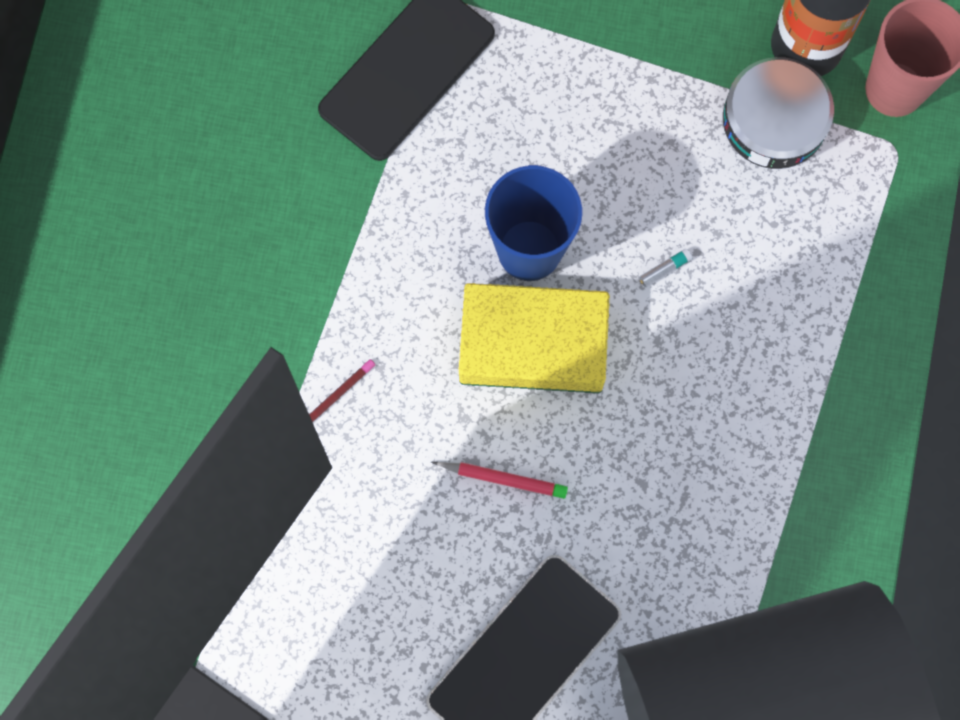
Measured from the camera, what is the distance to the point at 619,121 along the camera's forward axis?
1.494 m

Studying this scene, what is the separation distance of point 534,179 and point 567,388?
164mm

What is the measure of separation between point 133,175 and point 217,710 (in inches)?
16.97

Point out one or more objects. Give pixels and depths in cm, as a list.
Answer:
- phone (405,74): 149.4 cm
- battery (665,267): 145.6 cm

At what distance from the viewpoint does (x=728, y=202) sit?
1479 millimetres

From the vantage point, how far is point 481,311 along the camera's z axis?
4.651 feet

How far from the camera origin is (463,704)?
1380 mm

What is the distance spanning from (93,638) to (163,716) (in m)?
0.434

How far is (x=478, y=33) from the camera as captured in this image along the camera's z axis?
4.930 ft

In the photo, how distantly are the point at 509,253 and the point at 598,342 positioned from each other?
0.105 m

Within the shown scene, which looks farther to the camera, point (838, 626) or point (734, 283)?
point (734, 283)

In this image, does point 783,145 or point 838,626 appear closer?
point 838,626

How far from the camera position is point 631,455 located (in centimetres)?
143.2

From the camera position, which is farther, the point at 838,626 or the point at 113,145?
the point at 113,145

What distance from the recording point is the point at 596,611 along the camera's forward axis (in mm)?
1396

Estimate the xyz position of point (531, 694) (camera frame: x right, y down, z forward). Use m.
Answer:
(0.039, 0.250, 1.382)

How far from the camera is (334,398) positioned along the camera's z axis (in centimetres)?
143.5

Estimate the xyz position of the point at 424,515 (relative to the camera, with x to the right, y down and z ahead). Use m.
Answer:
(-0.043, 0.120, 1.421)
